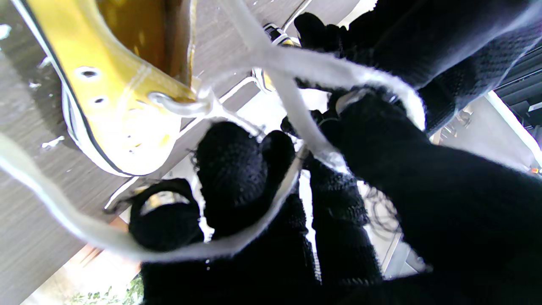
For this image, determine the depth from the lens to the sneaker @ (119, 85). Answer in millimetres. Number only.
100
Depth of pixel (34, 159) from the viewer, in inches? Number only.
6.4
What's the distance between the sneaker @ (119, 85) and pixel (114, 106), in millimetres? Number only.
20
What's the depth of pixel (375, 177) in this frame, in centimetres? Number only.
6.7
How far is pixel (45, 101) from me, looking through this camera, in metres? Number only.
0.132
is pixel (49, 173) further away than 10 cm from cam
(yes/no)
yes
